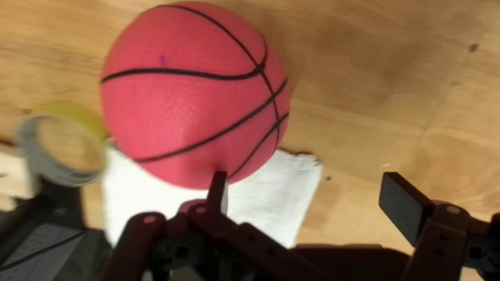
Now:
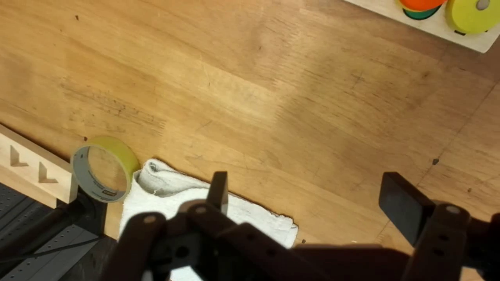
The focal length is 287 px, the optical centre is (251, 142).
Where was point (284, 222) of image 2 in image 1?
[305, 160]
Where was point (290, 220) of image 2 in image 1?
[312, 157]
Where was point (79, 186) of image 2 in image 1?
[39, 174]
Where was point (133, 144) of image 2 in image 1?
[95, 106]
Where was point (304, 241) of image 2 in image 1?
[329, 178]
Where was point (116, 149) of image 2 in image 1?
[74, 115]
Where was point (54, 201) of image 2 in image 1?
[11, 201]
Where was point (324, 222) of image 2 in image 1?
[346, 150]
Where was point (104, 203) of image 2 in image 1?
[78, 188]
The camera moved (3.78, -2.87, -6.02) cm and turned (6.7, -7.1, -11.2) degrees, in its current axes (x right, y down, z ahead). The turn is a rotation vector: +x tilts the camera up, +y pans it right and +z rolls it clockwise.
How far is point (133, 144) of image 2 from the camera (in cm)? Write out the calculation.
Match in image 1: (95, 106)
Lens distortion: small
With the camera's turn undone = (95, 106) rotated by (-6.7, 7.1, 11.2) degrees = (146, 116)
Disparity in y = 116 - 144 = -28 px
Pixels from centre = 116 - 142 = -26 px
Depth = (focal length · move down - pixels from centre · move ahead) / disparity = (287 · (-2.87) - (-26) · (-6.02)) / (-28) = (-823.69 - 156.52) / (-28) = -980.21 / (-28) = 35.0 cm
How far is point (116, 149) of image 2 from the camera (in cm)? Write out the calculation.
Match in image 1: (74, 115)
Lens distortion: small
With the camera's turn undone = (74, 115) rotated by (-6.7, 7.1, 11.2) degrees = (126, 121)
Disparity in y = 121 - 149 = -28 px
Pixels from centre = 121 - 142 = -21 px
Depth = (focal length · move down - pixels from centre · move ahead) / disparity = (287 · (-2.87) - (-21) · (-6.02)) / (-28) = (-823.69 - 126.42) / (-28) = -950.11 / (-28) = 33.9 cm
